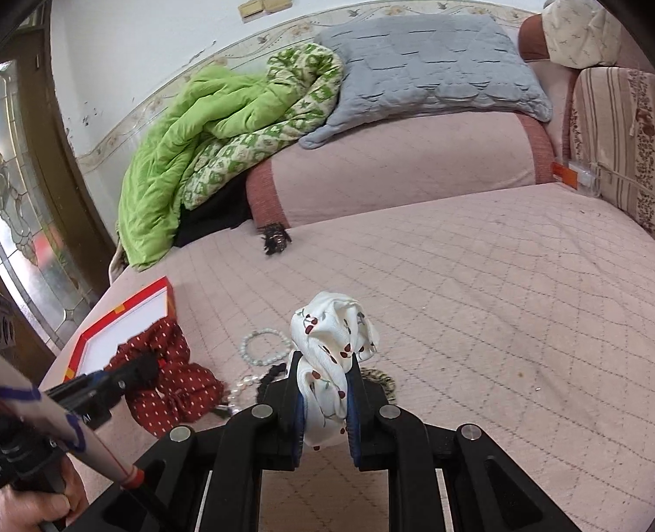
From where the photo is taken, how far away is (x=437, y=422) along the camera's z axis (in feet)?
0.538

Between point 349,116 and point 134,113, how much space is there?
91.4 centimetres

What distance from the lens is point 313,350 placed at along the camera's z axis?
97 millimetres

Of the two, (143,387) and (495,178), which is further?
(495,178)

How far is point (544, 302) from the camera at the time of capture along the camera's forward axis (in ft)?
0.717

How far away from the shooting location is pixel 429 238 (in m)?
0.389

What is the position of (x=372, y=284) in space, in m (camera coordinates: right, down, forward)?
(0.057, 0.023, 0.333)

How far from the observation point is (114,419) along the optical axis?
22.0 centimetres

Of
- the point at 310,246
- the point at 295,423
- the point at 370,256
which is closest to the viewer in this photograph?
the point at 295,423

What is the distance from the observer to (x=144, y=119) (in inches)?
30.18

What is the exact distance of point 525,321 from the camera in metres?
0.210

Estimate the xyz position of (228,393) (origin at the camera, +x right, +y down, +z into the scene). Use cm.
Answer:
(-10.1, 12.9, 23.7)

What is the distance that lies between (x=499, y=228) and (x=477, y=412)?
1.011ft

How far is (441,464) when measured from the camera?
2.26 inches

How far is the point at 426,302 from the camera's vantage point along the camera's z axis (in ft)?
0.915

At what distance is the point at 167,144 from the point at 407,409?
807mm

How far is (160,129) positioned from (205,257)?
0.502 m

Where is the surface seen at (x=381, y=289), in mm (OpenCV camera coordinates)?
(66, 28, 321)

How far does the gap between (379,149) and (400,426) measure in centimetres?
56.8

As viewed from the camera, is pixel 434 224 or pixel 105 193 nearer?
pixel 434 224

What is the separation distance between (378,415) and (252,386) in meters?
0.206

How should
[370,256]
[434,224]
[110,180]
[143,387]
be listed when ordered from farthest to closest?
[110,180] > [434,224] > [370,256] > [143,387]

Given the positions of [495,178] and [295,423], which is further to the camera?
[495,178]
